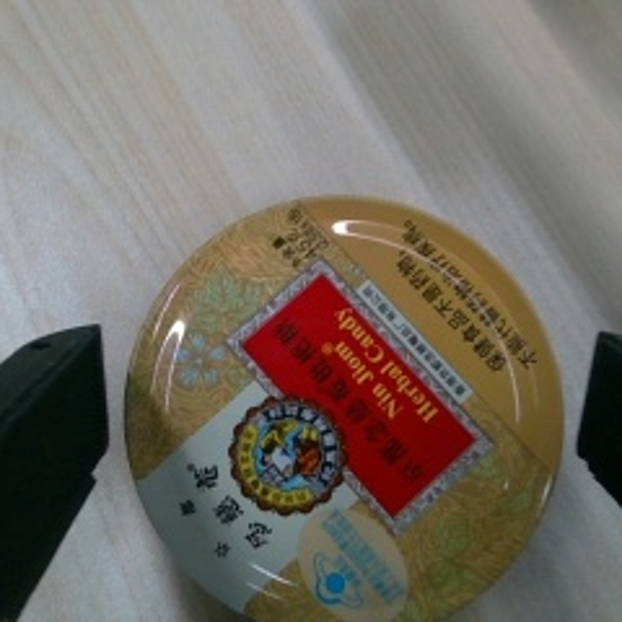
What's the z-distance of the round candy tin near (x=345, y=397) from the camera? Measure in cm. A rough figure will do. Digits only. 9
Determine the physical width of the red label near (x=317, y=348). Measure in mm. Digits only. 14
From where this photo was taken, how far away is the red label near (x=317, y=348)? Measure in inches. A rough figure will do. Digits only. 4
